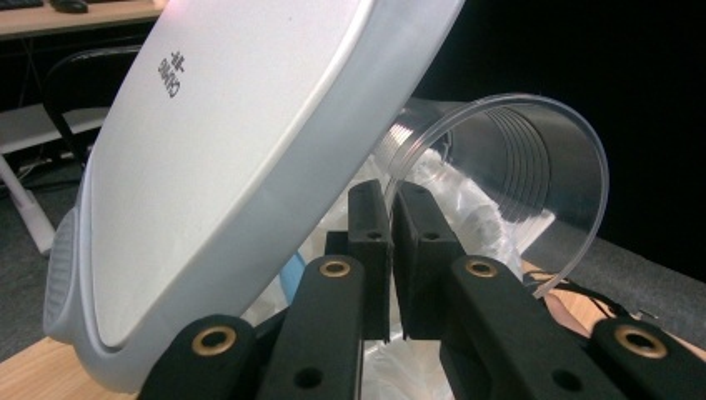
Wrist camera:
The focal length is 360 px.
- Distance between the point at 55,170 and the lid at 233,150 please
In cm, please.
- 213.4 centimetres
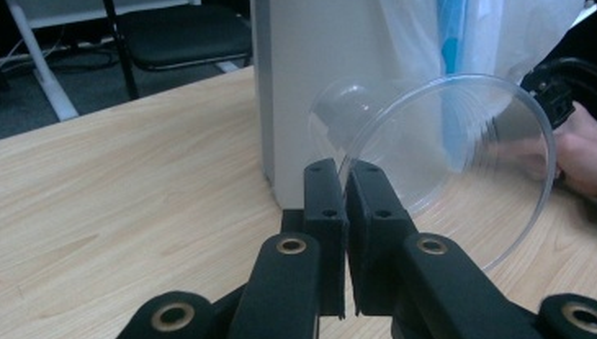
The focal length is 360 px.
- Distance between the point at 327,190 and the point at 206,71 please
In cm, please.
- 178.9 centimetres
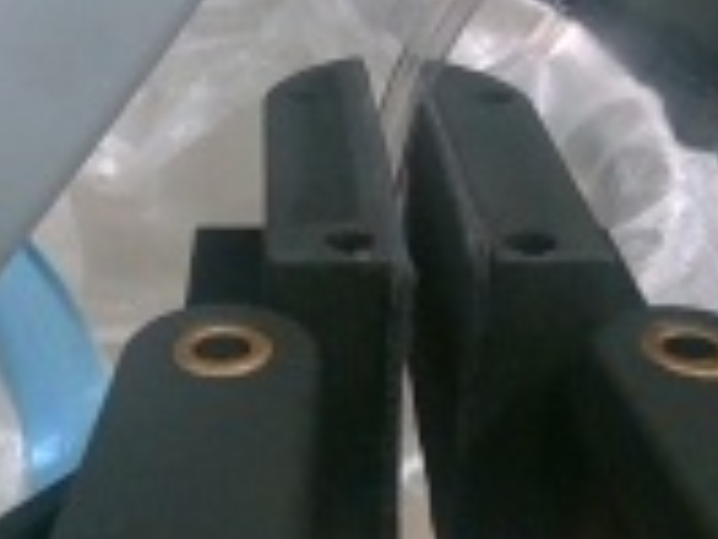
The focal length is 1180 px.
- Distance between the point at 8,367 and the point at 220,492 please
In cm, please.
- 10.7 centimetres
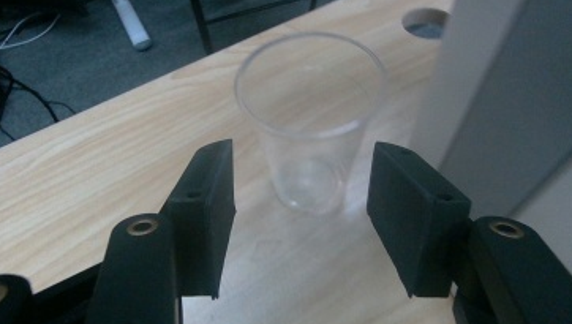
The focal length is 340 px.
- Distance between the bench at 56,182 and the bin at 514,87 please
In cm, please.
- 28.4 centimetres
